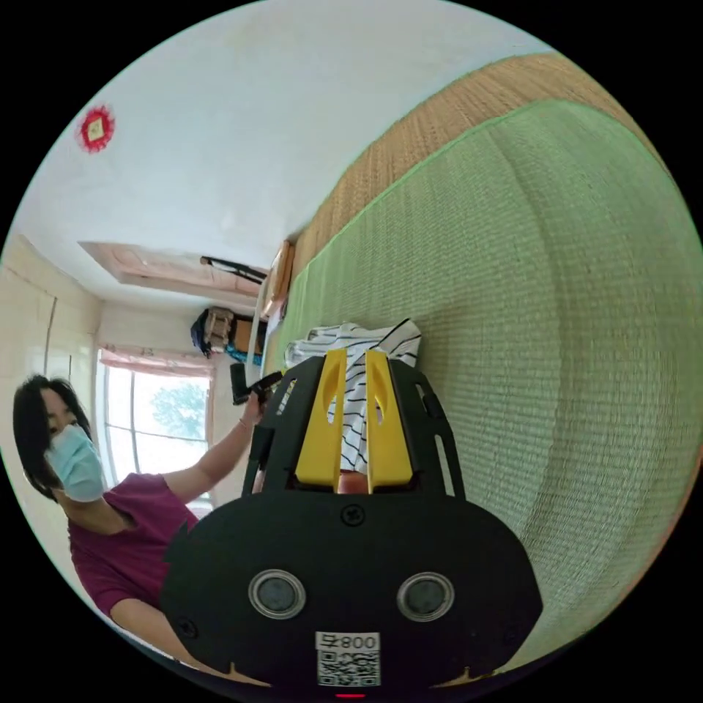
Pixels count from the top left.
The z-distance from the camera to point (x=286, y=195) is 61.7 centimeters.
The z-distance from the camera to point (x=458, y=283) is 19.9 centimeters.
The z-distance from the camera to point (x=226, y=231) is 80.7 centimeters.
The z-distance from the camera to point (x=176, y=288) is 158.6 centimeters.
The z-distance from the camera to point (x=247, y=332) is 238.0 centimeters.
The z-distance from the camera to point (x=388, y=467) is 6.2 centimeters.
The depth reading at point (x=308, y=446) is 6.7 centimeters.
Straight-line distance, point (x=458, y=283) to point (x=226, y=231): 113.0 centimeters.
